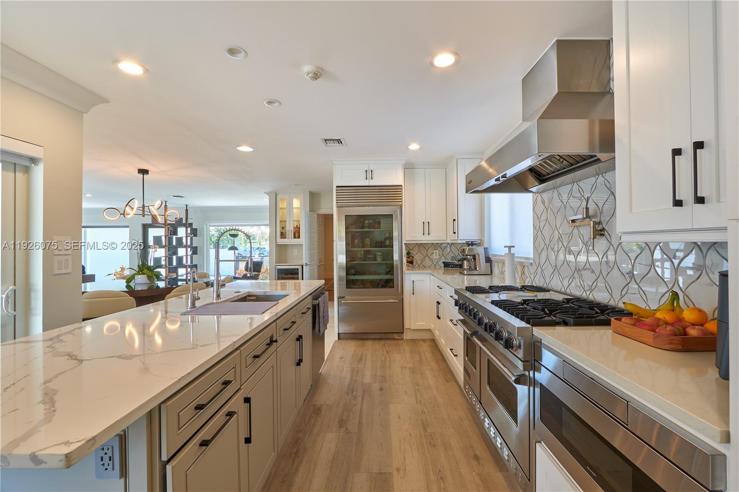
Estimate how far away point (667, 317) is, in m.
1.260
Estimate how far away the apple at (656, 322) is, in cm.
125.1
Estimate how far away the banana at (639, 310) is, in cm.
139.0
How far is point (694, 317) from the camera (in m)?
1.234
